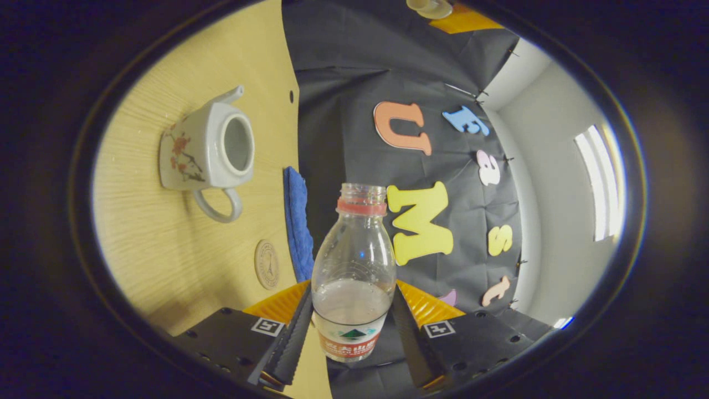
Please report the distance between the lens and the spot at (482, 269). (in inches) Tell me briefly. -> About 29.0 in.
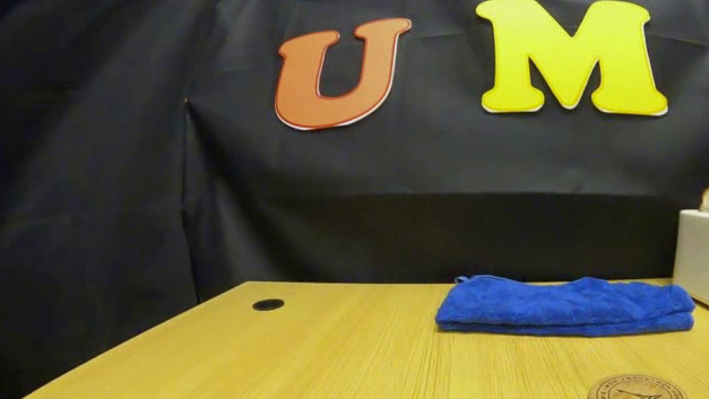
Please report the distance between the lens and the spot at (526, 312). (in inches) Tell me briefly. -> About 14.1 in.
